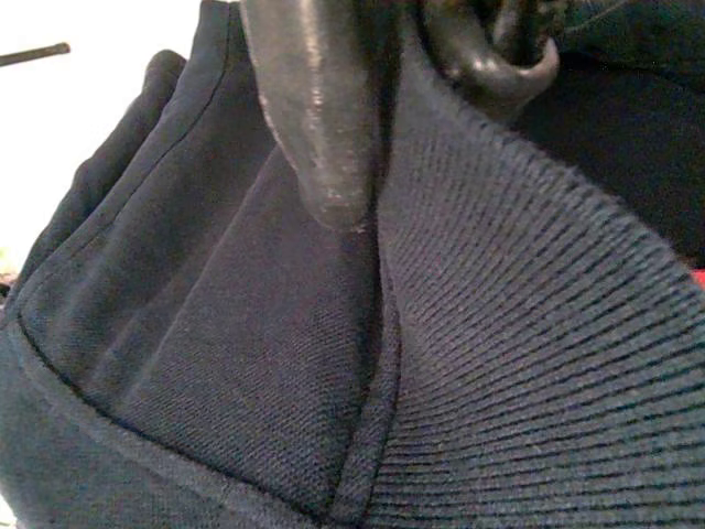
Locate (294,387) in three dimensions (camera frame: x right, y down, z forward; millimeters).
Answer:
(-10, 20, 77)

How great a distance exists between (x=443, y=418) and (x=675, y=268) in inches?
1.36

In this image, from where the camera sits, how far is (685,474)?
1.40 inches

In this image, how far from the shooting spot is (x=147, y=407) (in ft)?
0.279

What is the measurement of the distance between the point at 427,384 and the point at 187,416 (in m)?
0.045

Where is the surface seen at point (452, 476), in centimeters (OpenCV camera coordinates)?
(1.3, 2.7, 5.8)

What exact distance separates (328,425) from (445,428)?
20 mm

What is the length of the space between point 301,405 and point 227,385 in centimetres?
1.7

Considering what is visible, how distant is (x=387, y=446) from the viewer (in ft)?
0.223

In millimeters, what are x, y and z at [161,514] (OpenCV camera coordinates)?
(-32, 41, 73)

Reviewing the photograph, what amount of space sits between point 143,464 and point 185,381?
1.6cm

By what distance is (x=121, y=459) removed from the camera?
8.2 cm

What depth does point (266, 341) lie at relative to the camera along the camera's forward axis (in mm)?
86

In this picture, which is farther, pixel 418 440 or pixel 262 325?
pixel 262 325

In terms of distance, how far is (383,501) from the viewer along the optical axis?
0.212 ft

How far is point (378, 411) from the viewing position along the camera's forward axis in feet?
0.231

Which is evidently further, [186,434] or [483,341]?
[186,434]

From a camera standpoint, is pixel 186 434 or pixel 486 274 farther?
pixel 186 434

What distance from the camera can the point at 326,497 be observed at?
64 mm

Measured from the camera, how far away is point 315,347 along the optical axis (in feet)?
0.266
